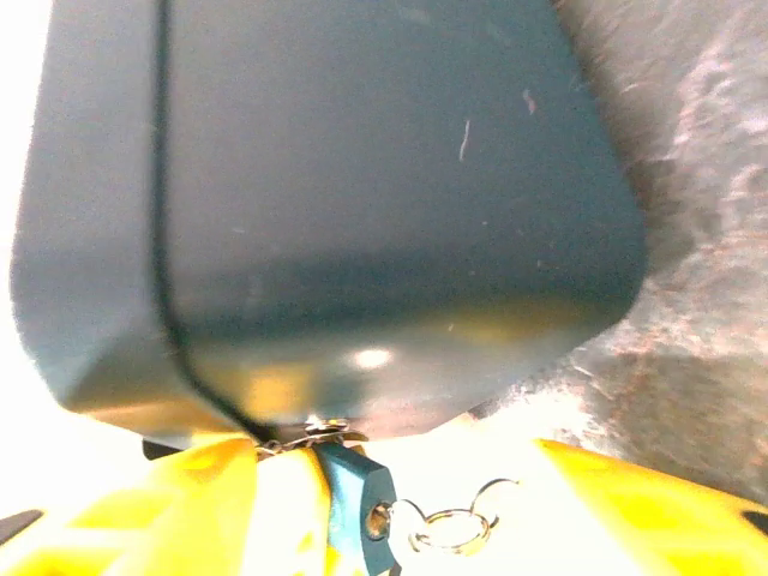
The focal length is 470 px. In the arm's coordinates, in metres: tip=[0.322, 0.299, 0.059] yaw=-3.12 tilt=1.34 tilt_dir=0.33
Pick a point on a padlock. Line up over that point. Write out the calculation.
Padlock: pixel (358, 505)
Where the gripper would land: (588, 412)
Error right in the image ≈ 0.000 m
Error up in the image ≈ -0.019 m
Image right, in the arm's axes = (cos(yaw), sin(yaw)) = (cos(-3.12), sin(-3.12)) = (-1.000, -0.022)
Image up, in the arm's axes = (-sin(yaw), cos(yaw)) = (0.022, -1.000)
Move = error right · image right + error up · image up = 0.000 · (-1.000, -0.022) + (-0.019) · (0.022, -1.000) = (0.000, 0.019) m
Goal = tip + move = (0.322, 0.299) + (0.000, 0.019) = (0.322, 0.318) m
Distance to move = √(0.000² + 0.019²) = 0.019 m
Lined up to begin with (within 0.02 m)? 0.019 < 0.02, so yes
